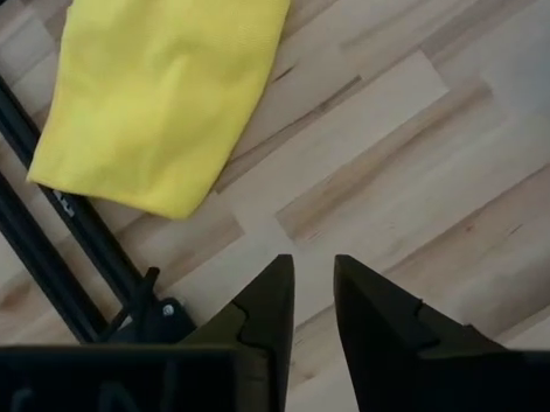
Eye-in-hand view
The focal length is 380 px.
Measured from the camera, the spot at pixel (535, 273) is 0.307 m away.
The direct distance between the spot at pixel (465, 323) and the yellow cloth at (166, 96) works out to 0.313 m.
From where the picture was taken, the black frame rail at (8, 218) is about 0.342 m away.
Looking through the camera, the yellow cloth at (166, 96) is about 0.304 m away.
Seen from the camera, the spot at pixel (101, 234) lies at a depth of 0.335 m.
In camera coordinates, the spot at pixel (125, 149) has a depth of 0.311 m.
